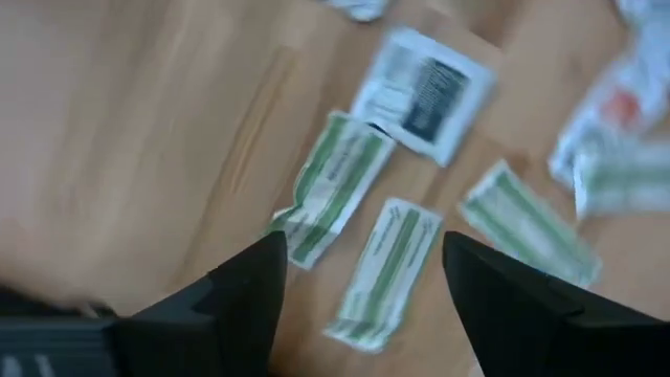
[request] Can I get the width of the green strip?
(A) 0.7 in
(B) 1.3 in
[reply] B
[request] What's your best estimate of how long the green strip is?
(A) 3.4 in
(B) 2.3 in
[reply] A
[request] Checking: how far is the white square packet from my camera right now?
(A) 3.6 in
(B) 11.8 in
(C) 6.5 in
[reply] C
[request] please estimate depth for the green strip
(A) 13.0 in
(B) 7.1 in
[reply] B
